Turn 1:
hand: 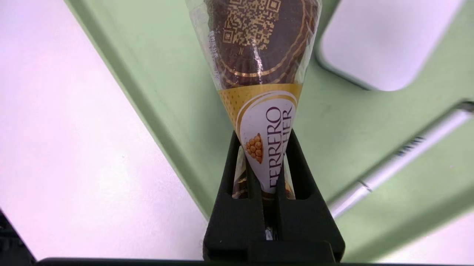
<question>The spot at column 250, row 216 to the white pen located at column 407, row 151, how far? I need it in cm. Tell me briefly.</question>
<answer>Looks like 14.5 centimeters.</answer>
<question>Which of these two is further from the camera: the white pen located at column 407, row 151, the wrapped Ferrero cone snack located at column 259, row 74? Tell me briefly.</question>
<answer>The white pen is further.</answer>
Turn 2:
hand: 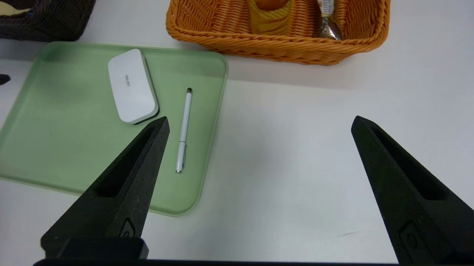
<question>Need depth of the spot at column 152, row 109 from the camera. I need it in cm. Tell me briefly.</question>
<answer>Estimated at 36.9 centimeters.</answer>
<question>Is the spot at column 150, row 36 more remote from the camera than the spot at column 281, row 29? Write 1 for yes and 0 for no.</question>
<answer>1</answer>
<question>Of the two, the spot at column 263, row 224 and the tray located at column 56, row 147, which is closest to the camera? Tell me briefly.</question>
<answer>Should be the spot at column 263, row 224.</answer>
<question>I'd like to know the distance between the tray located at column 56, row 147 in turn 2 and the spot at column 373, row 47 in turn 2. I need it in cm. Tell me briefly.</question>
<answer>The distance is about 49.8 centimeters.</answer>
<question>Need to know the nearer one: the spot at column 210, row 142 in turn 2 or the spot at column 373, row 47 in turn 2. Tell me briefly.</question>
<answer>Looks like the spot at column 373, row 47 in turn 2.</answer>
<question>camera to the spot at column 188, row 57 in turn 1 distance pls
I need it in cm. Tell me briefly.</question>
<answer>17.2 centimeters, roughly.</answer>
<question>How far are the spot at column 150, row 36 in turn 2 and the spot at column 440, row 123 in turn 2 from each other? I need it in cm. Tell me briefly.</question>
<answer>Roughly 49.1 centimeters in a straight line.</answer>
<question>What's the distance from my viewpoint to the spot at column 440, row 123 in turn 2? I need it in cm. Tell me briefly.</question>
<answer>Looks like 32.7 centimeters.</answer>
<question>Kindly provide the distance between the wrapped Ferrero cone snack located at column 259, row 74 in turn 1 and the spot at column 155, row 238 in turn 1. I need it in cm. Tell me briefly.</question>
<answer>It comes to 16.8 centimeters.</answer>
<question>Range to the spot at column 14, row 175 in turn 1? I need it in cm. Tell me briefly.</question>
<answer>The spot at column 14, row 175 in turn 1 sits about 18.8 centimeters away.</answer>
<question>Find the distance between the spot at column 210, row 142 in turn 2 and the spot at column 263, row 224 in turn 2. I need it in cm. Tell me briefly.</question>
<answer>~14.0 centimeters</answer>
